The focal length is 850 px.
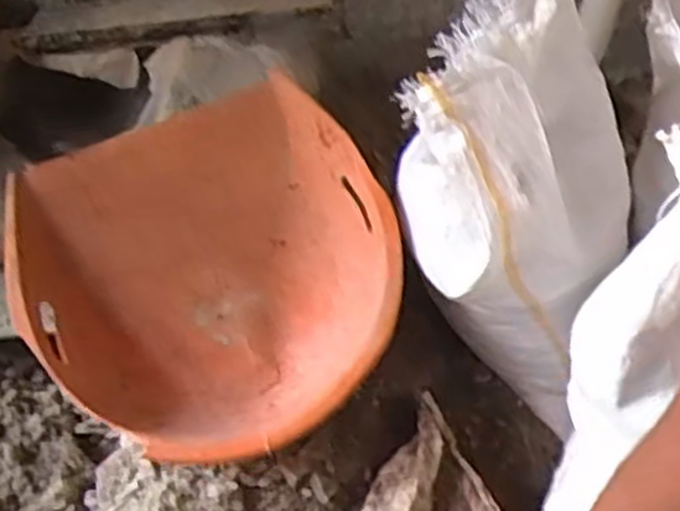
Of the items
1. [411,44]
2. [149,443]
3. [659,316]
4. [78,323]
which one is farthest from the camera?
[411,44]

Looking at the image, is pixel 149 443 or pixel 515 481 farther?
pixel 515 481

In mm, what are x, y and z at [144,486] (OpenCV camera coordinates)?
(-202, 238, 878)

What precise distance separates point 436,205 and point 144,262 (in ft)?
1.148

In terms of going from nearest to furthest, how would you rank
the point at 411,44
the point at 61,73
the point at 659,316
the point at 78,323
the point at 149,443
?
the point at 659,316 < the point at 149,443 < the point at 78,323 < the point at 61,73 < the point at 411,44

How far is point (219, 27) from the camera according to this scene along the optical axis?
1112 millimetres

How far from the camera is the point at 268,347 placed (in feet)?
3.274

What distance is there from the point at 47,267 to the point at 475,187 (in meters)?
0.488

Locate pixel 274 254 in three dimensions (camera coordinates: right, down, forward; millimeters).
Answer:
(-79, -1, 1028)

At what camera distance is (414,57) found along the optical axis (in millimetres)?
1343

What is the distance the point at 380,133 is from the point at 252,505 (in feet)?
2.167

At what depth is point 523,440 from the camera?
1045 millimetres

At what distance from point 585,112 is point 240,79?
43.4 centimetres

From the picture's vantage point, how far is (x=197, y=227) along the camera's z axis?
3.319 ft

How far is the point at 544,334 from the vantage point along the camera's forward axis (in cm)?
94.5

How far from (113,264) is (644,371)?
59.0 cm

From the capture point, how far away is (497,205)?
80.4 centimetres

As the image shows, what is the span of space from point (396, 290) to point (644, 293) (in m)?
0.307

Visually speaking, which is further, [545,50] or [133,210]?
[133,210]

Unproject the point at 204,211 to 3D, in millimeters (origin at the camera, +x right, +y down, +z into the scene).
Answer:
(-161, -52, 1014)

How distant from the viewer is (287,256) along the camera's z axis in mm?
1029

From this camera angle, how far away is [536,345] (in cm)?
96.8

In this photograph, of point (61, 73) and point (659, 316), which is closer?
point (659, 316)
